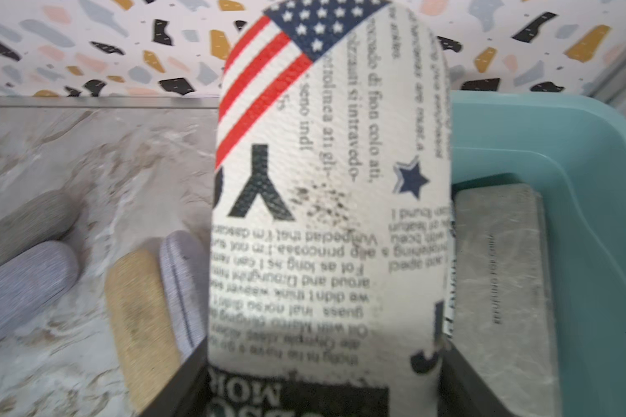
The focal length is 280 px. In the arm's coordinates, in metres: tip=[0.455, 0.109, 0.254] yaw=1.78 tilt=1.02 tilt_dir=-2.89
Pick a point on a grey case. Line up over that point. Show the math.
Grey case: at (497, 290)
Going straight down, the gripper lands at: (326, 330)
Gap right in the picture: about 0.125 m
Gap up in the picture: about 0.036 m
Picture right, in the arm's axes = (cos(yaw), sin(yaw)) = (cos(1.78), sin(1.78)) = (-0.208, 0.978)
Picture up, in the arm's axes = (-sin(yaw), cos(yaw)) = (-0.978, -0.208)
Move = gap right * picture right + gap up * picture up = 0.125 * (-0.208, 0.978) + 0.036 * (-0.978, -0.208) = (-0.061, 0.115) m
Target = tip + move = (0.455, 0.109) + (-0.061, 0.115) = (0.394, 0.224) m
Length of the move = sqrt((-0.061)^2 + 0.115^2) = 0.130 m
Lined up before moving (within 0.02 m)? 0.130 >= 0.02, so no
